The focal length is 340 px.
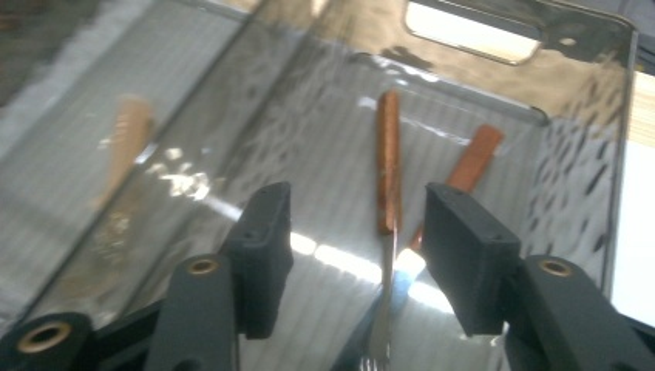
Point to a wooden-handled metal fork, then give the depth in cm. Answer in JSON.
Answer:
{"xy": [388, 169], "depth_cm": 21.0}

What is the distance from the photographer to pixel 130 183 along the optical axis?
0.139m

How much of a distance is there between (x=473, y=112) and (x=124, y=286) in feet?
0.788

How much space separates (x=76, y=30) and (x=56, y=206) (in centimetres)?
13.4

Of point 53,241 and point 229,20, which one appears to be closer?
point 53,241

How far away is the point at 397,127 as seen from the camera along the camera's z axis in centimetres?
22.5

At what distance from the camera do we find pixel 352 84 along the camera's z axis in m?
0.250

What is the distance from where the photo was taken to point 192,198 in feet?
0.617

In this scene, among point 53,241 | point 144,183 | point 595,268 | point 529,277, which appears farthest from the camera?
point 53,241

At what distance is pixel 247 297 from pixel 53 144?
0.241m

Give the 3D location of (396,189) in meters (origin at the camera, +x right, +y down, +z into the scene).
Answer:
(0.042, 0.002, 0.205)

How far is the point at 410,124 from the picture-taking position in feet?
0.774

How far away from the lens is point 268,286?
73 mm

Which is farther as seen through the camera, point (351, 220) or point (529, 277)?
point (351, 220)

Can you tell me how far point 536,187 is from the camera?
0.678ft

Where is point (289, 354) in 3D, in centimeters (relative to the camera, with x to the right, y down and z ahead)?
(-2.0, 9.0, 17.8)

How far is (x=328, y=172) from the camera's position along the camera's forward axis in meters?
0.221

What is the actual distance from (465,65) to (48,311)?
0.263 m
